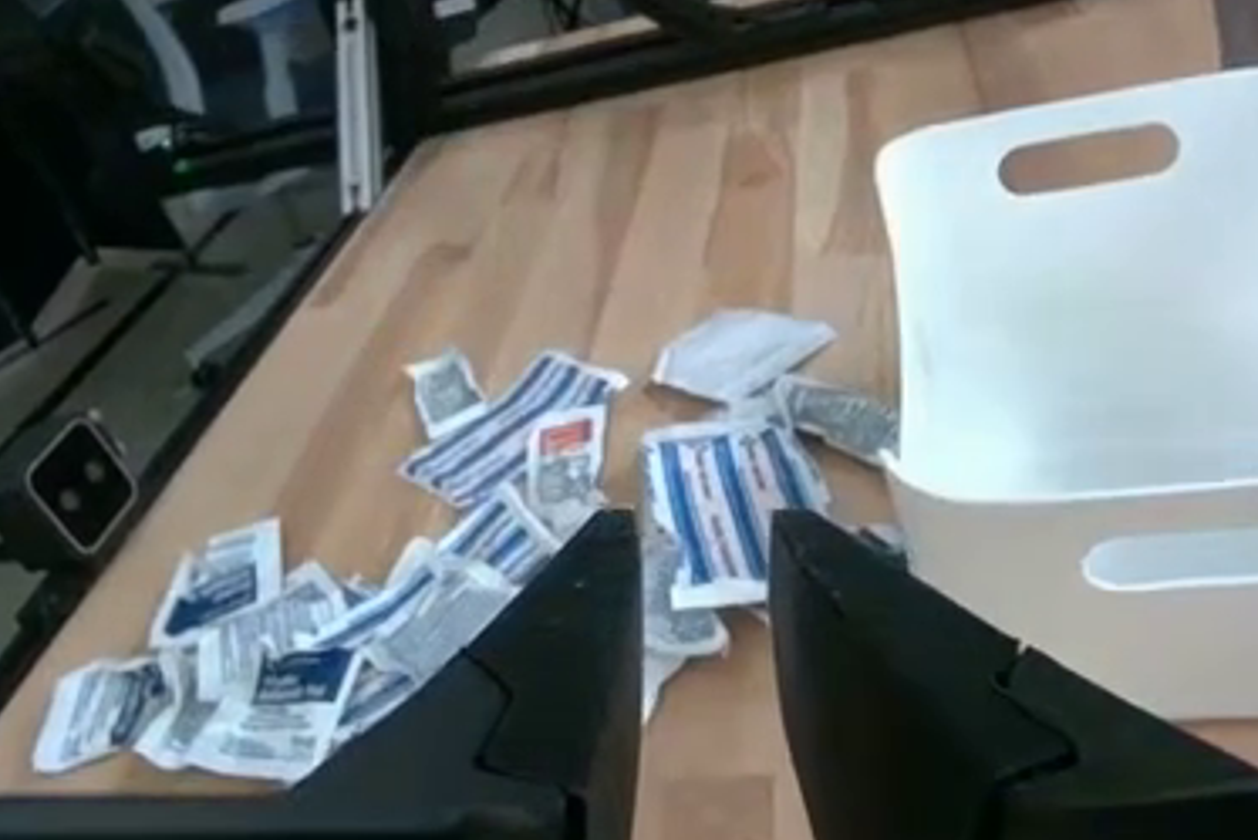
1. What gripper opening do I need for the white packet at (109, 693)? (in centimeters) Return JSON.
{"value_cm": 4.4}
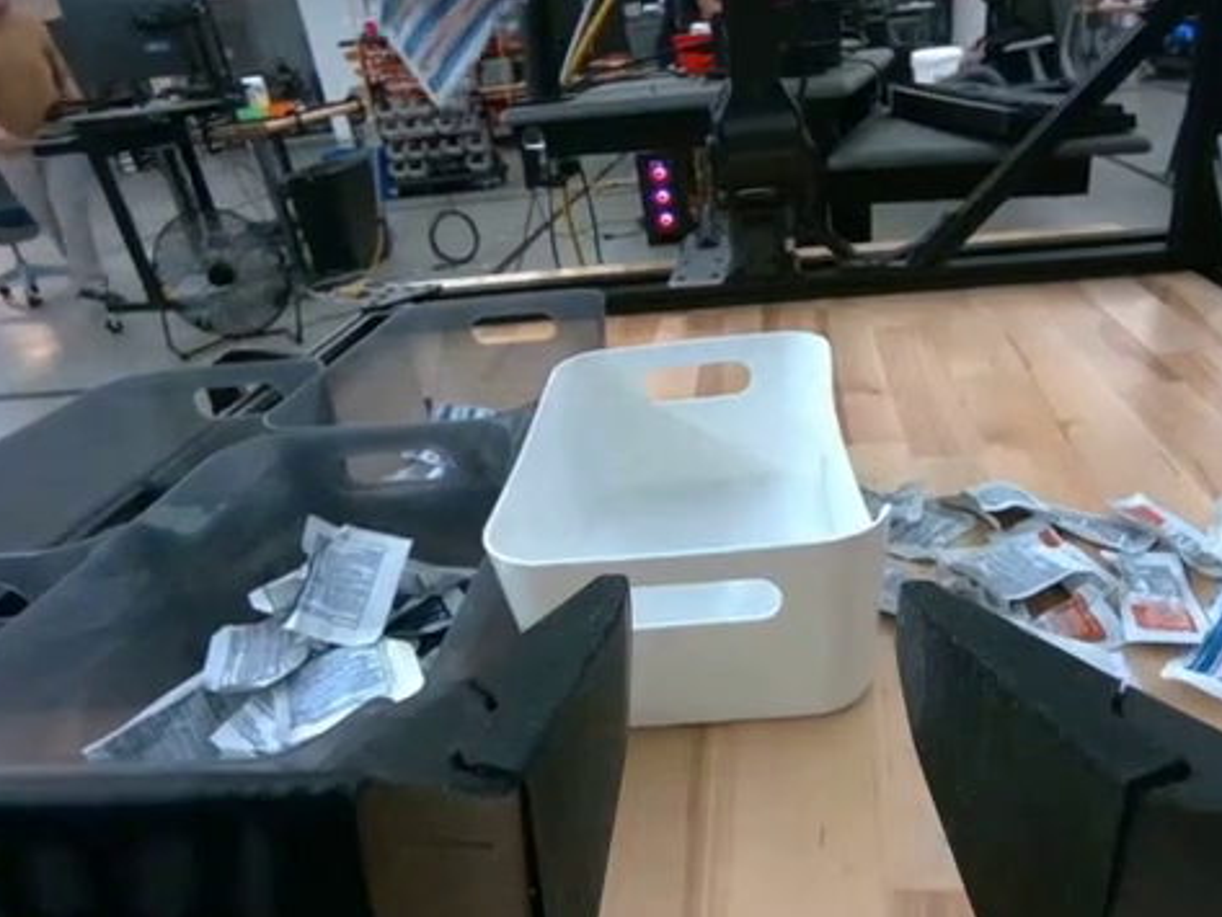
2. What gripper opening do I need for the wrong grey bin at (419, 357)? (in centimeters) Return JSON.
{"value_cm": 6.4}
